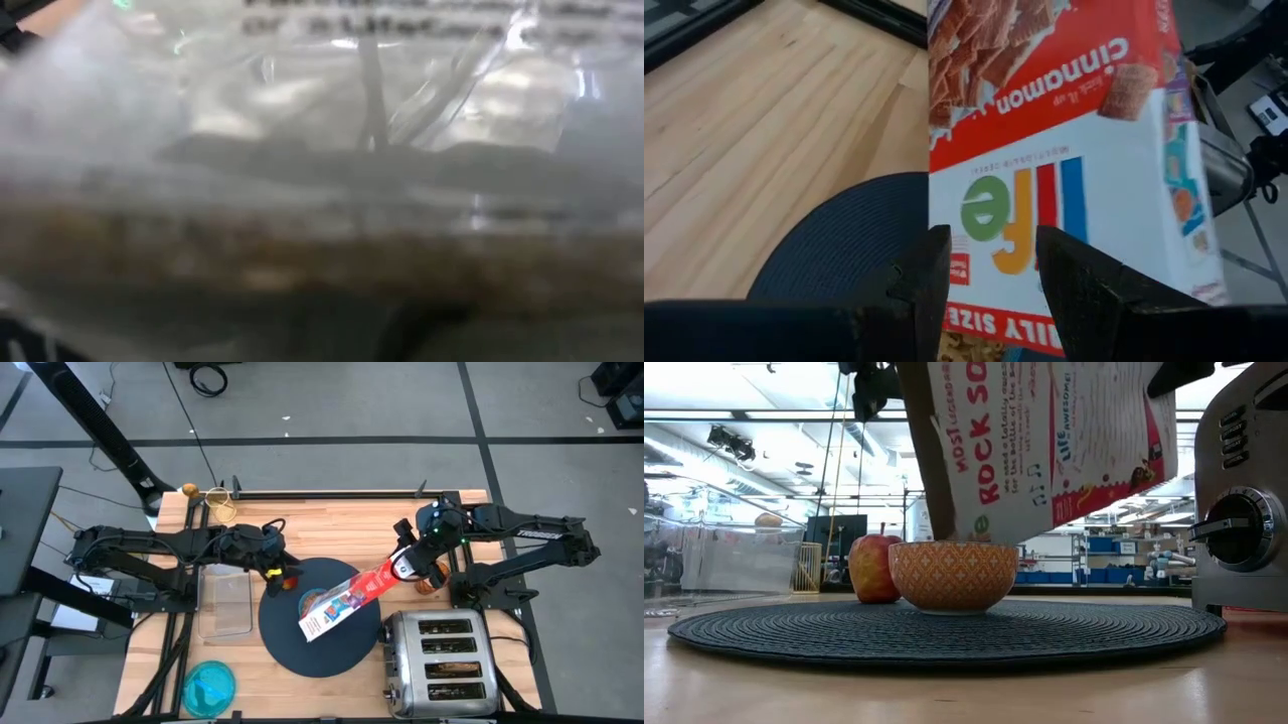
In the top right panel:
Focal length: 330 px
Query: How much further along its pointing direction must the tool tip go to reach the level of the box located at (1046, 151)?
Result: 111 mm
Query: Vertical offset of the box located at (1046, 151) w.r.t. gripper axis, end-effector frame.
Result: up: 3 mm
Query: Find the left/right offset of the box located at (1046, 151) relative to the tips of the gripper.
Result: right: 41 mm
